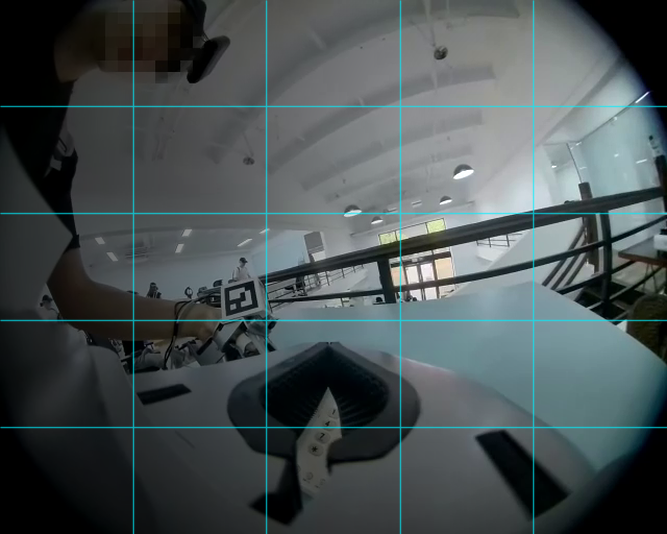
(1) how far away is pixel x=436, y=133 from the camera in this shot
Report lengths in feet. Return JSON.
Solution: {"value_ft": 10.0}
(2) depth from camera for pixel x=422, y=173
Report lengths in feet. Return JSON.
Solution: {"value_ft": 15.7}
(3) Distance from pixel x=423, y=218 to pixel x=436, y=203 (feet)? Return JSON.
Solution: {"value_ft": 2.9}
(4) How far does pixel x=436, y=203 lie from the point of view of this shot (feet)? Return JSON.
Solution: {"value_ft": 19.6}
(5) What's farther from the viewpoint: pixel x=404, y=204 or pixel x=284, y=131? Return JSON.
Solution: {"value": "pixel x=404, y=204"}
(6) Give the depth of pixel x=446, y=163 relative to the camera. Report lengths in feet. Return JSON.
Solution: {"value_ft": 13.8}
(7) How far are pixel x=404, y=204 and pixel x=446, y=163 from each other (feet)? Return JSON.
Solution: {"value_ft": 7.9}
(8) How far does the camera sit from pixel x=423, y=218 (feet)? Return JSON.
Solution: {"value_ft": 21.3}
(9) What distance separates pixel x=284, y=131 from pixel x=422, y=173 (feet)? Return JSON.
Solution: {"value_ft": 15.8}
